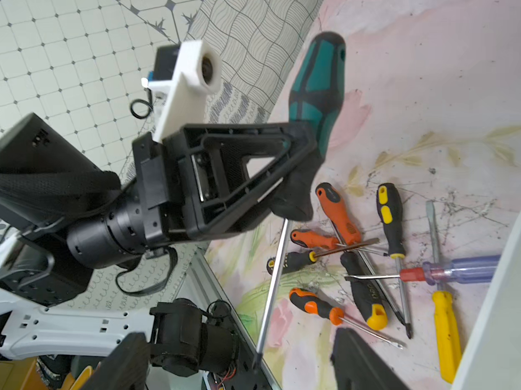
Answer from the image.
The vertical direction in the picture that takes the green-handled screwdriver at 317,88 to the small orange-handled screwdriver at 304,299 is down.
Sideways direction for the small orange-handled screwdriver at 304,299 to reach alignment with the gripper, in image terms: left.
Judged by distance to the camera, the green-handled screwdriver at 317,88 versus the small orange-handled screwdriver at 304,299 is closer.
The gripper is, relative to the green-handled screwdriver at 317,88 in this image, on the left.
